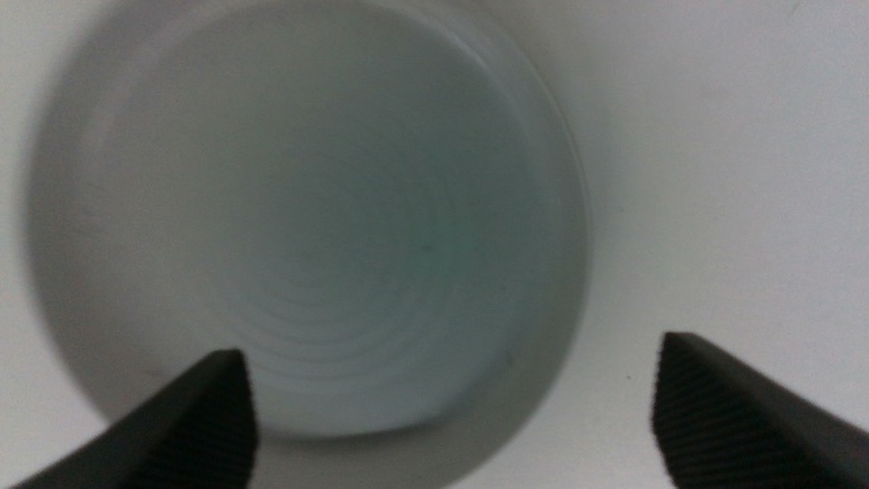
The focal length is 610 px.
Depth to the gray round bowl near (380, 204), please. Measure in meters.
Roughly 0.197 m
